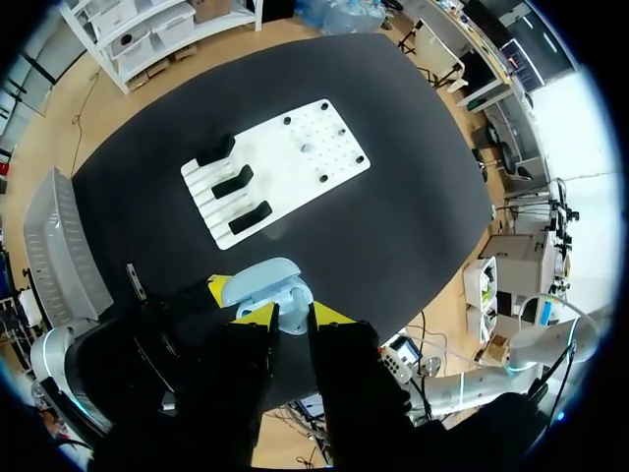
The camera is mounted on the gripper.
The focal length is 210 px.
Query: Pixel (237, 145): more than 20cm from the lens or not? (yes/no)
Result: yes
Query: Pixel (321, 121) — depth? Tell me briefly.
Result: The camera depth at pixel (321, 121) is 33.6cm.
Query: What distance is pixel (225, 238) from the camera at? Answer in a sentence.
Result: Seen from the camera, pixel (225, 238) lies at a depth of 30.4cm.
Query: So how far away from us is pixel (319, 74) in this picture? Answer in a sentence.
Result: Relative to the camera, pixel (319, 74) sits at a depth of 34.4cm.
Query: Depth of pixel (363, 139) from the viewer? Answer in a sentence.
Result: As far as I can tell, pixel (363, 139) is 35.7cm from the camera.
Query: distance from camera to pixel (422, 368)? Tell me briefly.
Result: The picture puts pixel (422, 368) at a depth of 118.0cm.
